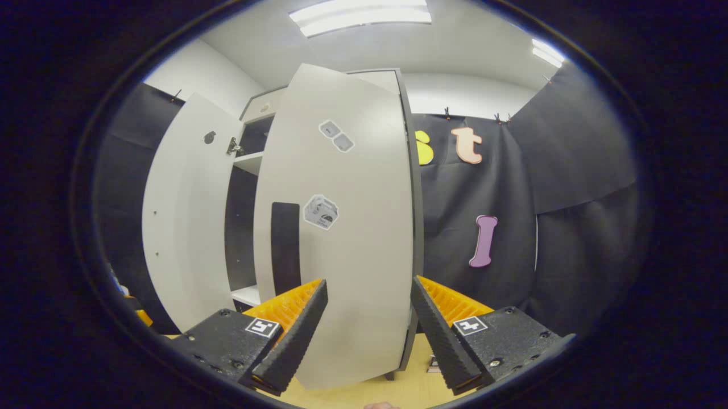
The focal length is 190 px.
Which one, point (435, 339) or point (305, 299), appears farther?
point (305, 299)

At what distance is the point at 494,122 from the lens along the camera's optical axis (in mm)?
861

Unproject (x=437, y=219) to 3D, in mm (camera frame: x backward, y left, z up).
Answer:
(-821, -342, -58)

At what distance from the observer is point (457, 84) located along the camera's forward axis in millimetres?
1034

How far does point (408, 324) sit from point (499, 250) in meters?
0.73

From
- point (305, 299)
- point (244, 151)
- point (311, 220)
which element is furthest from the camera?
point (244, 151)

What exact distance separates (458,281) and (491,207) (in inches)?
17.83

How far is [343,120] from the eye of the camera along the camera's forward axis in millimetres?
311

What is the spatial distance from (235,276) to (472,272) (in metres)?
0.98

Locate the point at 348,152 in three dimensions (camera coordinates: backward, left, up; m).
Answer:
(-0.308, 0.029, 0.113)

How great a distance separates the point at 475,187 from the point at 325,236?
2.739 ft

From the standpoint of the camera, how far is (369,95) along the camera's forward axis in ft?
1.10

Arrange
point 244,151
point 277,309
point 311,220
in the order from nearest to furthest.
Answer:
point 277,309
point 311,220
point 244,151

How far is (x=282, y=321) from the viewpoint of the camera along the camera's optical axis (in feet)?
0.26

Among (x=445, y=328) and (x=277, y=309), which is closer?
(x=445, y=328)

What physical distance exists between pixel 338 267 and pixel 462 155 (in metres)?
0.93

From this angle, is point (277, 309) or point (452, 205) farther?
point (452, 205)

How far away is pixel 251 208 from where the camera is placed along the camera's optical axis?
537mm

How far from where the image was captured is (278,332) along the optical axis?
0.209 feet

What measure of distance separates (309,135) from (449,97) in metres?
1.28

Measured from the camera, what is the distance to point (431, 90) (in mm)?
1058

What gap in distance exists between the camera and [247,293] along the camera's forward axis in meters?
0.41

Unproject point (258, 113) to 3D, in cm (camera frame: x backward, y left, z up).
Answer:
(-46.3, 36.7, 37.4)
